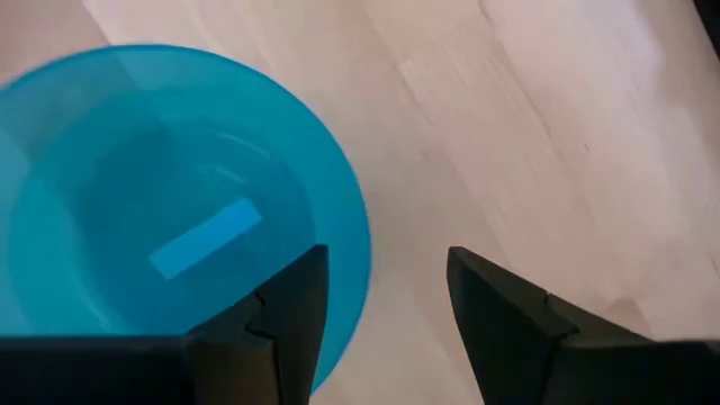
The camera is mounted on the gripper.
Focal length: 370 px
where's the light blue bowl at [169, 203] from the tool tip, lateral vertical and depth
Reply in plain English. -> The arm brings its fingertips to the light blue bowl at [169, 203] by translating the gripper 85 mm to the left, 5 mm up and 38 mm forward.
